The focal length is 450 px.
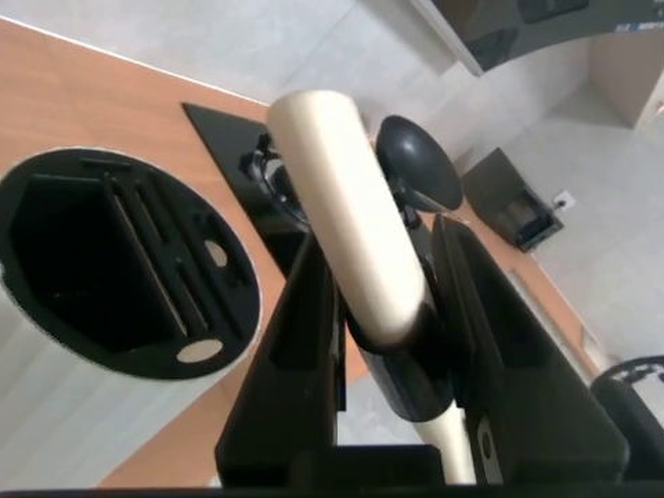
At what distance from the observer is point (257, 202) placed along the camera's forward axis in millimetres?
658

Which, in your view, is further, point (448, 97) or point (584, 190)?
point (584, 190)

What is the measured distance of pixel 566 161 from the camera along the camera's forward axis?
181.2 cm

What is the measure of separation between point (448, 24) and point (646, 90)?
2.801 ft

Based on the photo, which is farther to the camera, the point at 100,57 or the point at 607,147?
the point at 607,147

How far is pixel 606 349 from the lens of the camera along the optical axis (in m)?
1.748

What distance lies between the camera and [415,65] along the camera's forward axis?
1.016 m

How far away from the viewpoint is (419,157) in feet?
3.473

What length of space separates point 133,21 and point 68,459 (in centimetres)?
55.4

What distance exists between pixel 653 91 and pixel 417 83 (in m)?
0.753

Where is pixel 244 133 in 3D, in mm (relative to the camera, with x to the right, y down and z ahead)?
(-140, -186, 740)

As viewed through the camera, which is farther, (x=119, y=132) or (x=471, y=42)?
(x=471, y=42)

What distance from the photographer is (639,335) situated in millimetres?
1683

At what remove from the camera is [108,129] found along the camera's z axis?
54.7 centimetres

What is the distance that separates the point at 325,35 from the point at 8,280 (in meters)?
0.736

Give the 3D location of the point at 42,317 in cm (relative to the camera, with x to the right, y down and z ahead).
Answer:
(-10.9, 2.6, 17.5)

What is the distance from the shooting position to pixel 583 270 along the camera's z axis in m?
1.785

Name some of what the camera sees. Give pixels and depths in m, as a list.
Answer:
- black ladle (421, 158): 1.060 m
- black cooktop (227, 132): 0.709 m
- holder (13, 374): 0.182 m
